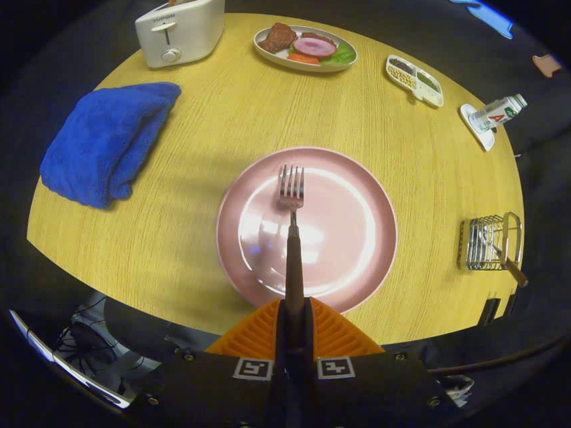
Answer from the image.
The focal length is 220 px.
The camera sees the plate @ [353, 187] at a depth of 250 mm.
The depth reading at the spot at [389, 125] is 299 mm.
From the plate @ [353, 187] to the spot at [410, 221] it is 109 mm.
